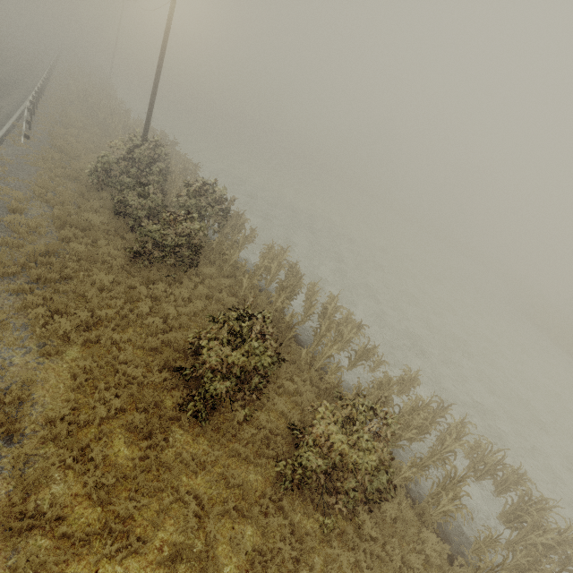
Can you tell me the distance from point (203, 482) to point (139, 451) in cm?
166

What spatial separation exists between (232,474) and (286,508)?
1.51 meters

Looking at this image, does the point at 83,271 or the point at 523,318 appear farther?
the point at 523,318

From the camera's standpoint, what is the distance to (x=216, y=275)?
13.5 meters

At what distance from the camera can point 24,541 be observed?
4816mm

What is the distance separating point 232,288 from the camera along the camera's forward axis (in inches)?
543

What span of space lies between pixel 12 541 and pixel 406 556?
807cm

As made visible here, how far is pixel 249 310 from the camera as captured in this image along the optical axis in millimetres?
8328

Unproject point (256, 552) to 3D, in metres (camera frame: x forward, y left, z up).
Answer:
(5.81, 0.61, -5.40)

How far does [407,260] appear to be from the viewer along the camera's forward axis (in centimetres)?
3475

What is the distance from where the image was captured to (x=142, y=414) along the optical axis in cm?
702

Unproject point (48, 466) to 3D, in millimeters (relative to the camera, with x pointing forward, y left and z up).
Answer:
(5758, 4777, -3626)

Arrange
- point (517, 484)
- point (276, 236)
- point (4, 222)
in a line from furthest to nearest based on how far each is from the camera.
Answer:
1. point (276, 236)
2. point (4, 222)
3. point (517, 484)

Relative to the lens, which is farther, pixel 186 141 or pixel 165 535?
pixel 186 141

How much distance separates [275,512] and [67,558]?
13.3 feet

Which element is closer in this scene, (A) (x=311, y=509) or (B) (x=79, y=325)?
(A) (x=311, y=509)

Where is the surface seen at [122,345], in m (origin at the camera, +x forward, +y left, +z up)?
(8.39, 4.81, -1.72)

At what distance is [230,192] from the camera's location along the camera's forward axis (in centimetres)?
2708

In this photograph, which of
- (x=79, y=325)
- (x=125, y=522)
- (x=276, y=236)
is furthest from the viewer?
(x=276, y=236)

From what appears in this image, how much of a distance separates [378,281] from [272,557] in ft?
67.8
